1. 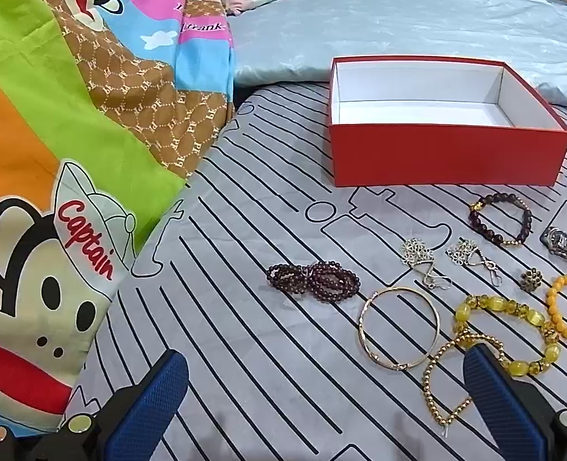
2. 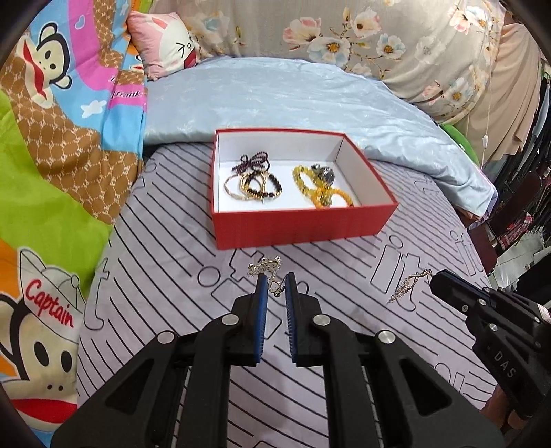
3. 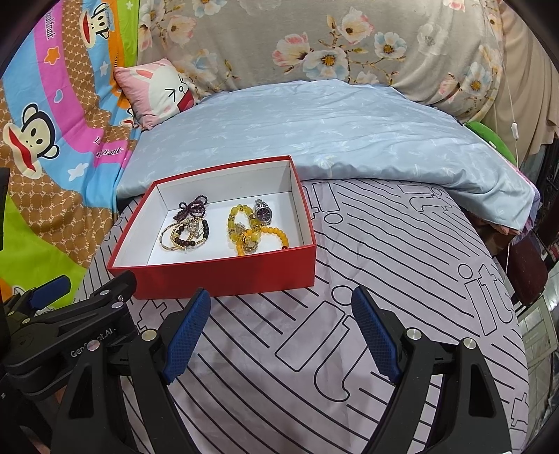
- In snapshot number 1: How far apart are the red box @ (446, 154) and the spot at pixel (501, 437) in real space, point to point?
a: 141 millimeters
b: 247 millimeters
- b: 247 millimeters
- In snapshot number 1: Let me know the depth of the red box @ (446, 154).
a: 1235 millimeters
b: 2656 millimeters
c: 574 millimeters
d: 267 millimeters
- d: 267 millimeters
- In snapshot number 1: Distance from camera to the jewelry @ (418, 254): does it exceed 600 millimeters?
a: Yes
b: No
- b: No
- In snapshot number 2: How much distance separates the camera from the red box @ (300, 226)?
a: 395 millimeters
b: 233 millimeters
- b: 233 millimeters
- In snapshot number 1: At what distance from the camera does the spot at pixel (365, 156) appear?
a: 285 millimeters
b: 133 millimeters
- a: 285 millimeters
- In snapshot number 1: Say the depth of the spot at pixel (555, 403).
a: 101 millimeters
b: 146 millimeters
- b: 146 millimeters
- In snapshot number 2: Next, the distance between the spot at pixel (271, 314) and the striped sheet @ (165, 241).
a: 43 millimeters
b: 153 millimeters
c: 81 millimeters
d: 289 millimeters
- b: 153 millimeters
